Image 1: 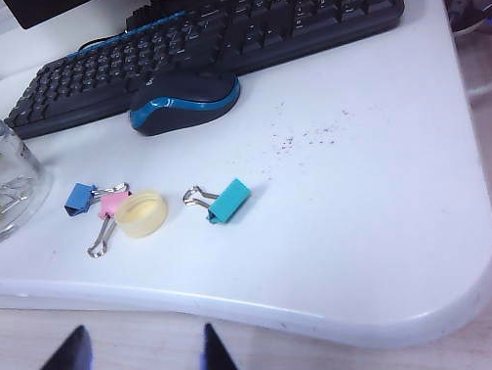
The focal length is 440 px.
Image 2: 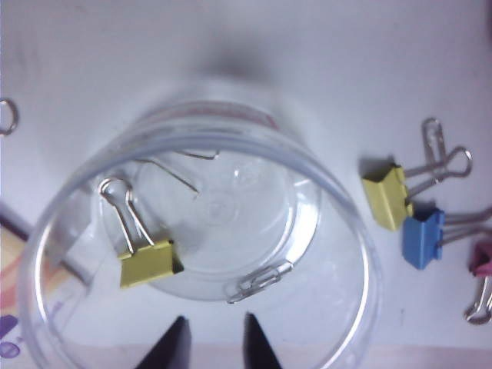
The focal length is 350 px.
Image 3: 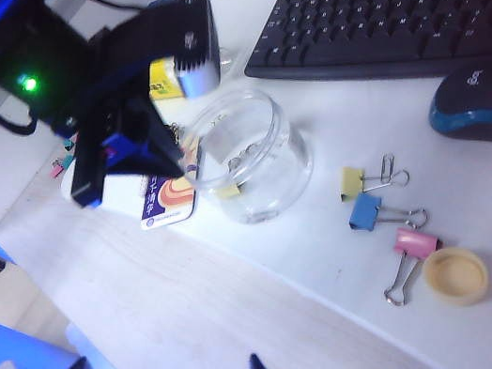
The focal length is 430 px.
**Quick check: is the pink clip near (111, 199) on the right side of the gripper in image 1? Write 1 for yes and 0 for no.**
0

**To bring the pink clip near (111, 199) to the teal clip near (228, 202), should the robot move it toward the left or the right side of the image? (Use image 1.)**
right

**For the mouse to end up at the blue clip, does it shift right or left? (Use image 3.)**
left

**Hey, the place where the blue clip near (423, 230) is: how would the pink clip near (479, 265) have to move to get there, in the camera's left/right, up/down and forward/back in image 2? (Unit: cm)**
3.5 to the left; 1.9 up; 1.6 back

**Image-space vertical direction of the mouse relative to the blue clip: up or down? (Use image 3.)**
up

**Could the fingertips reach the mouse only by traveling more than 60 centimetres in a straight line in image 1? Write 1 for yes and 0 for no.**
0

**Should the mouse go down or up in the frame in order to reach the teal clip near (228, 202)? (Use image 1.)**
down

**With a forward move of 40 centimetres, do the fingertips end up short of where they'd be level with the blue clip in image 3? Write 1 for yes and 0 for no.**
0

